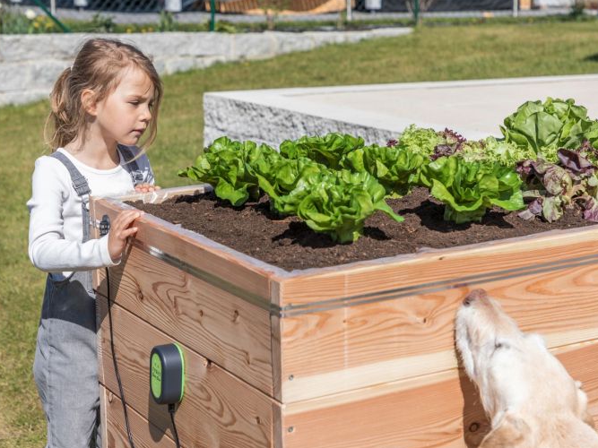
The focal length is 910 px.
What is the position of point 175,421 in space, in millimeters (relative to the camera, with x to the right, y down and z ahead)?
(-410, 655, 3020)

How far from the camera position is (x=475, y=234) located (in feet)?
9.54

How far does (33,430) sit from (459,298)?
2793 millimetres

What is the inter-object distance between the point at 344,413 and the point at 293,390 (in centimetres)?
18

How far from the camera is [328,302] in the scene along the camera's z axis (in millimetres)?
2379

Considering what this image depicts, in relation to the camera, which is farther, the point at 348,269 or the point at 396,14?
the point at 396,14

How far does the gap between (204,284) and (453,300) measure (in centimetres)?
73

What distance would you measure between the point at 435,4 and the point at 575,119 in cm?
1977

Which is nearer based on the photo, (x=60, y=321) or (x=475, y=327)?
(x=475, y=327)

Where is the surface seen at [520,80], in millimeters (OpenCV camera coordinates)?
(2342, -1522, 9567)

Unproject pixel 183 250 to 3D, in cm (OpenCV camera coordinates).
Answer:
(-35, 8, 279)

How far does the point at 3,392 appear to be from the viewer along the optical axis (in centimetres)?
497

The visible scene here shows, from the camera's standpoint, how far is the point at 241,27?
621 inches

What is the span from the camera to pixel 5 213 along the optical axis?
8.37 meters

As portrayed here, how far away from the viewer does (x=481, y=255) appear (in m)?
2.63

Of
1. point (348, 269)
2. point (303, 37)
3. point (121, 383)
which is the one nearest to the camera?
point (348, 269)

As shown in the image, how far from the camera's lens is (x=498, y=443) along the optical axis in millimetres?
2389

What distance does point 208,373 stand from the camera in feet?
9.07

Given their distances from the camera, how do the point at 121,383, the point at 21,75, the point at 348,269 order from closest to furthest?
the point at 348,269 → the point at 121,383 → the point at 21,75

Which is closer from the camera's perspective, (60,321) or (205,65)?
(60,321)

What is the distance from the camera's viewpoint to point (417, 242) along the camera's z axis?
9.27 ft

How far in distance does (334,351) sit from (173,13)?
604 inches

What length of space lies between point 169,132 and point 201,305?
834 cm
